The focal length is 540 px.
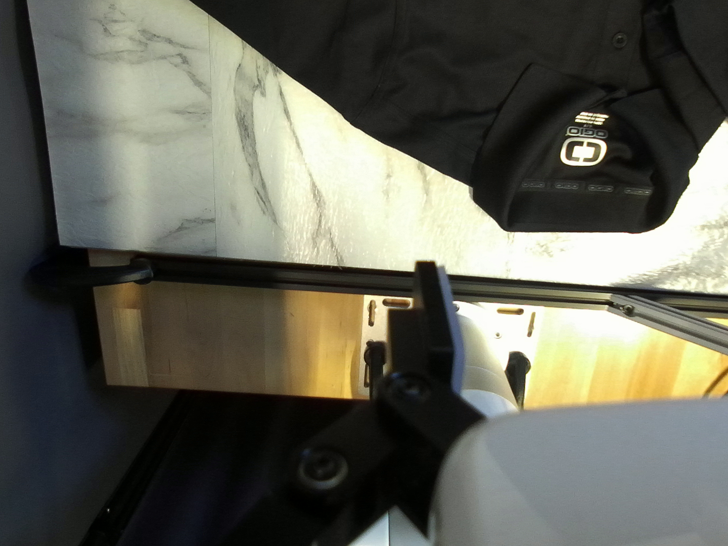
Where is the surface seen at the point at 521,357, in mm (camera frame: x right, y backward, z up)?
(169, -580, -91)

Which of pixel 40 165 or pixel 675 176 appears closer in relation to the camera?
pixel 675 176

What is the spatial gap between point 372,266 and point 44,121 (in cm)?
33.7

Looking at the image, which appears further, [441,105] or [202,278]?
[202,278]

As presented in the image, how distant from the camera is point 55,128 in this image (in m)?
0.512

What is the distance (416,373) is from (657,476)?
48 mm

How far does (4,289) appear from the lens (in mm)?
499

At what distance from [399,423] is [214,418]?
2.887 ft

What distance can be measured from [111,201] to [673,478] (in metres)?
0.557

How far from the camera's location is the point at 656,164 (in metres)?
0.479

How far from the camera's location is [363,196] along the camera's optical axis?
52.7 centimetres

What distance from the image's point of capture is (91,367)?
0.652m

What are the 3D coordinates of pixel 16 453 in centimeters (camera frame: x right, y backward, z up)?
(-34.2, -53.5, -17.7)

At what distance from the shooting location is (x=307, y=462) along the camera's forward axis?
3.58 inches

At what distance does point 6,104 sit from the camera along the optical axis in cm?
48.1

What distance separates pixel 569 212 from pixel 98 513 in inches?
26.74

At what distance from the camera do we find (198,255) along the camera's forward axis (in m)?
0.553

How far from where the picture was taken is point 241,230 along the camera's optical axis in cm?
54.2

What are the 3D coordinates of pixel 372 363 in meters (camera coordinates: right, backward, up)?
(0.009, -0.579, -0.097)

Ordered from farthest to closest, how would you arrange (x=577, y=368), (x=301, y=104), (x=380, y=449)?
1. (x=577, y=368)
2. (x=301, y=104)
3. (x=380, y=449)

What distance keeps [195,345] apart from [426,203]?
0.294 m

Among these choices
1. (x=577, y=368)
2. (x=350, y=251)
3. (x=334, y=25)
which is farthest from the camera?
(x=577, y=368)
